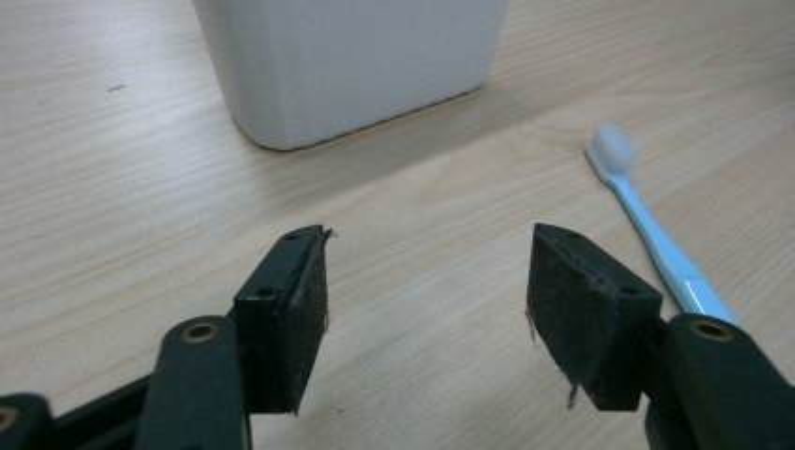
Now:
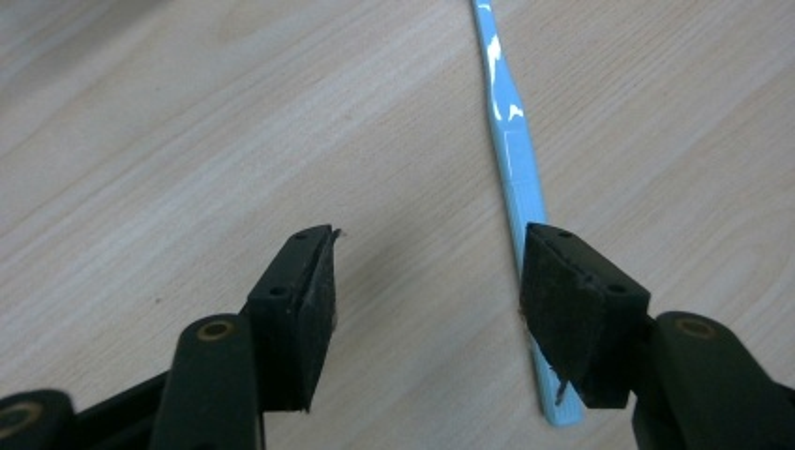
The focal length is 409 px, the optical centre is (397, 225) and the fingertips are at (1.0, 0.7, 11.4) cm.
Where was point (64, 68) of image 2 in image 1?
[299, 209]
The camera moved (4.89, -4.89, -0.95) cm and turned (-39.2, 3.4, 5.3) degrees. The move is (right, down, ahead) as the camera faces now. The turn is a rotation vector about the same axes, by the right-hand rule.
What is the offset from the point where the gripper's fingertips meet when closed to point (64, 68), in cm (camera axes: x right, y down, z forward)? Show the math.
Same point in image 1: (299, 209)
Lens distortion: small
Corrected for the turn = (299, 209) rotated by (39.2, -3.4, -5.3) degrees = (218, -124)
Parallax in y = -124 - 68 = -192 px
Pixels from centre = -124 - 225 = -349 px
Depth = (focal length * move down - pixels from centre * move ahead) / parallax = (409 * (-4.89) - (-349) * (-0.95)) / (-192) = (-2000.01 - 331.55) / (-192) = -2331.56 / (-192) = 12.1 cm
Right of the camera: about -10.0 cm
Down from the camera: about -4.7 cm
Offset = (right, down, depth) - fingertips = (-10.0, -4.7, 12.1) - (1.0, 0.7, 11.4) = (-11.0, -5.4, 0.7) cm
Is that point where the fingertips would close? no
